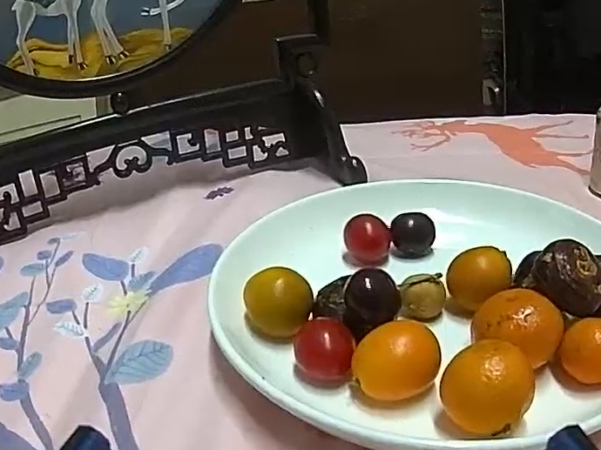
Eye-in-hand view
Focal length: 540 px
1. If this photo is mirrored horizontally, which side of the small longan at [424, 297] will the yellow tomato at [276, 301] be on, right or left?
Right.
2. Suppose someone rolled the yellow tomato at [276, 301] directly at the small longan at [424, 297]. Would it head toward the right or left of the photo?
Right.
